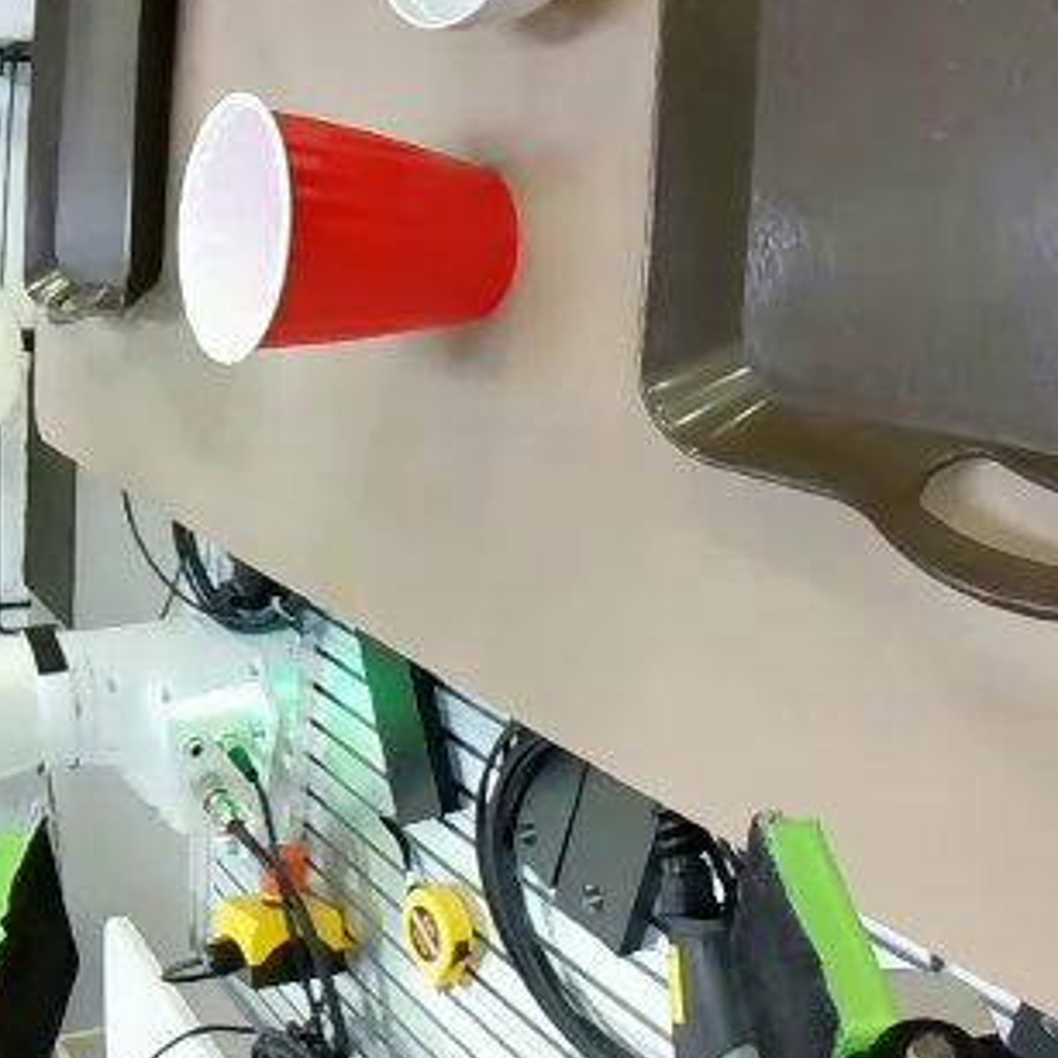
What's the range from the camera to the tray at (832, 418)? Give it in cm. Maybe 33.7 centimeters.
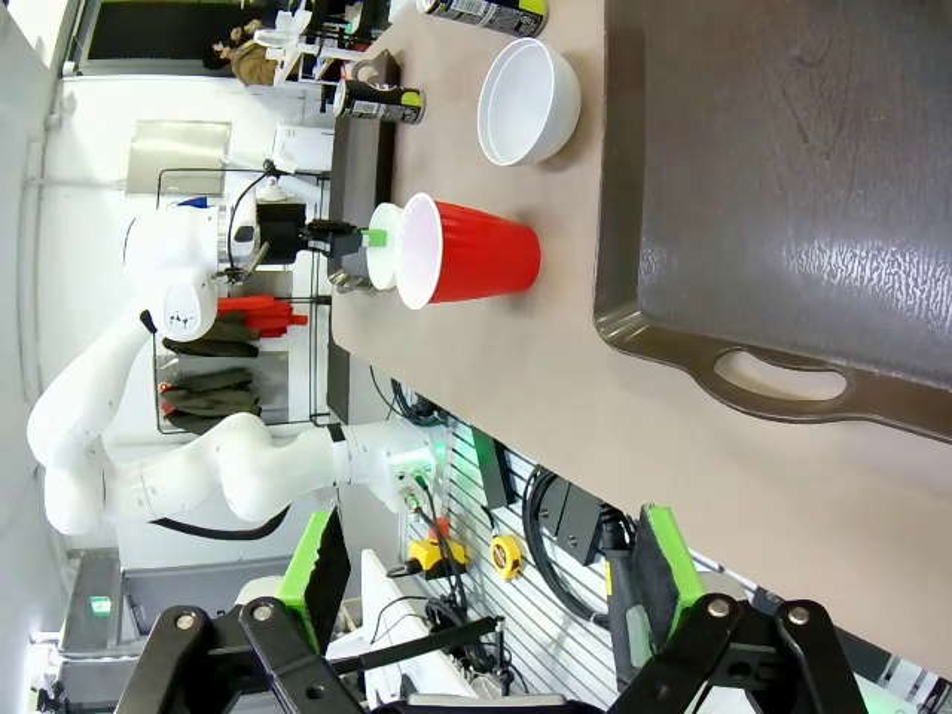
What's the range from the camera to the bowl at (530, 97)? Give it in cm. Maybe 45.5 centimeters.
